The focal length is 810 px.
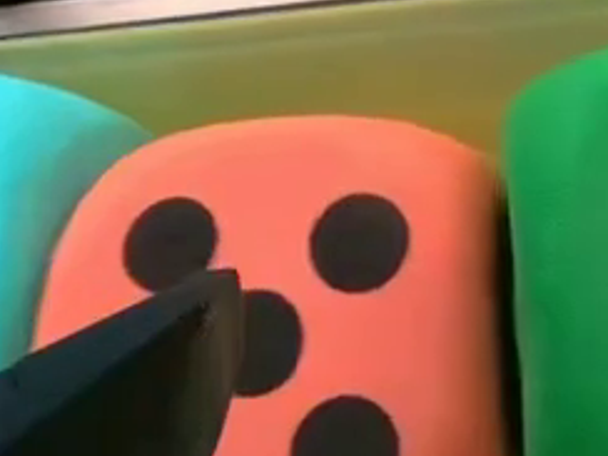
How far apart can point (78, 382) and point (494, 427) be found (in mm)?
64

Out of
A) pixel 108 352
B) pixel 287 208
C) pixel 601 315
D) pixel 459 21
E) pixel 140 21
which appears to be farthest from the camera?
pixel 140 21

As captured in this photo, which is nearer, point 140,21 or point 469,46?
point 469,46

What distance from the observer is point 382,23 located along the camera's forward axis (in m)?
0.174

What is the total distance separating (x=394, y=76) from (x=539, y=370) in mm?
84

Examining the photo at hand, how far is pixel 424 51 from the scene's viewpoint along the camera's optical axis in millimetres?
173

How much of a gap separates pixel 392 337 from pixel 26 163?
0.247 ft

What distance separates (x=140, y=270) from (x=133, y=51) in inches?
2.64

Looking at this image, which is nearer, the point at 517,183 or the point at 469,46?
the point at 517,183

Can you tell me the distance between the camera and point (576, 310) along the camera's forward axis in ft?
0.365

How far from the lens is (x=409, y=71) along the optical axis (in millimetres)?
175

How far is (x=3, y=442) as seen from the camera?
0.226 ft

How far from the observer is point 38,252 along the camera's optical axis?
0.496ft

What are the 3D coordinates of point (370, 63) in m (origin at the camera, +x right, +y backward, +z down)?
(0.015, -0.177, -0.036)

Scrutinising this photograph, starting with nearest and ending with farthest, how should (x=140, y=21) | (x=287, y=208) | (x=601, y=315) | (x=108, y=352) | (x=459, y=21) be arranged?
(x=108, y=352) < (x=601, y=315) < (x=287, y=208) < (x=459, y=21) < (x=140, y=21)

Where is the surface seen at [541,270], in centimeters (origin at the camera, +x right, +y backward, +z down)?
(3.5, -11.6, 0.6)

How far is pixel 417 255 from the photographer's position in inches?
4.92

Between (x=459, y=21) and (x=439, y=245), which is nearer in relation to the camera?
(x=439, y=245)

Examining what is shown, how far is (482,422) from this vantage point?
118mm

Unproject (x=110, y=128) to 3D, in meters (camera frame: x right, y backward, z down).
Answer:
(-0.036, -0.162, -0.019)

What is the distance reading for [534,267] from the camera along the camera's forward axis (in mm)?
117

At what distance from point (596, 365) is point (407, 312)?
2.9 centimetres

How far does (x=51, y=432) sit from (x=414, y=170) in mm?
74
